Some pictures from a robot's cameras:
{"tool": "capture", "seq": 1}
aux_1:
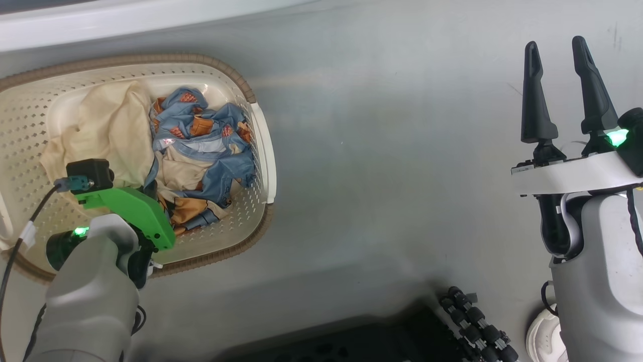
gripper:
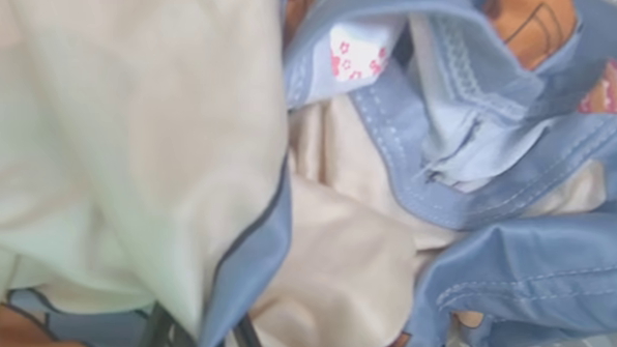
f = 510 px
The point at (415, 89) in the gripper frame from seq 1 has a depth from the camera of 12 centimetres.
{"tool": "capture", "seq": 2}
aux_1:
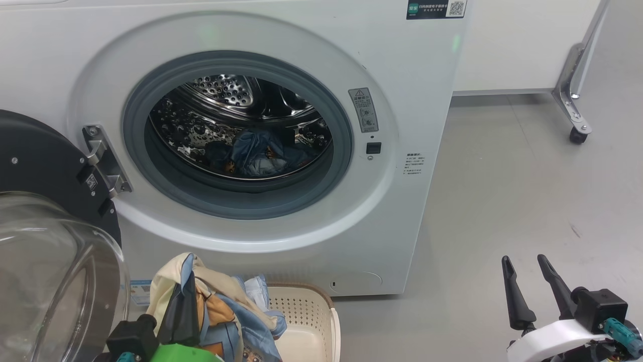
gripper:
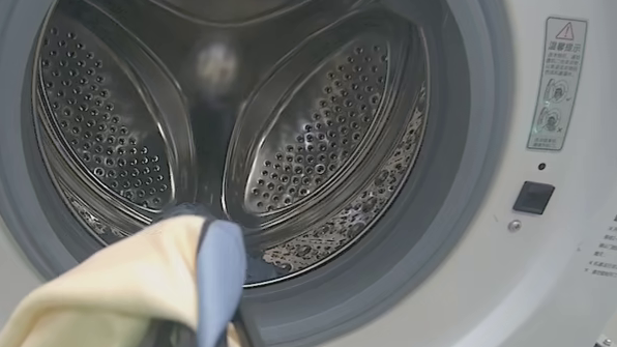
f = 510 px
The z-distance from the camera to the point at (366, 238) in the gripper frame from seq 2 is 44 centimetres.
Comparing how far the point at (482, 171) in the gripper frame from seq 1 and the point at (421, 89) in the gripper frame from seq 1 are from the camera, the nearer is the point at (421, 89) in the gripper frame from seq 1.
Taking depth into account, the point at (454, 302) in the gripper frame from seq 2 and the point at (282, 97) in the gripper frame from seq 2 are 34 centimetres apart.
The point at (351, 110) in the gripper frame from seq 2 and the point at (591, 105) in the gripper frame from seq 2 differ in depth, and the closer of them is the point at (591, 105) in the gripper frame from seq 2.
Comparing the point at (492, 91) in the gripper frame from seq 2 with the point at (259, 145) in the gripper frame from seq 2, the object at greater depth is the point at (259, 145) in the gripper frame from seq 2.
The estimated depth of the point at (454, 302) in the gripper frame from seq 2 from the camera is 41 centimetres.
